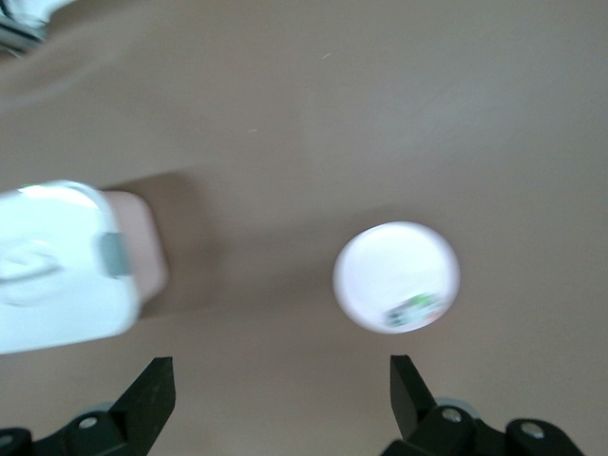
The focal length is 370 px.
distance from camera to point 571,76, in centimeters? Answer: ~52.0 centimeters
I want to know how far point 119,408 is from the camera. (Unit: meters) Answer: ~0.115 meters
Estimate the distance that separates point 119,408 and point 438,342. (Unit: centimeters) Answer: ~59.4 centimeters
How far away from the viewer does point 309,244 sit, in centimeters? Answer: ~63.0 centimeters
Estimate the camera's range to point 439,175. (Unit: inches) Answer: ~22.6 inches
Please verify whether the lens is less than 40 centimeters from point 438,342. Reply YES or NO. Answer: NO
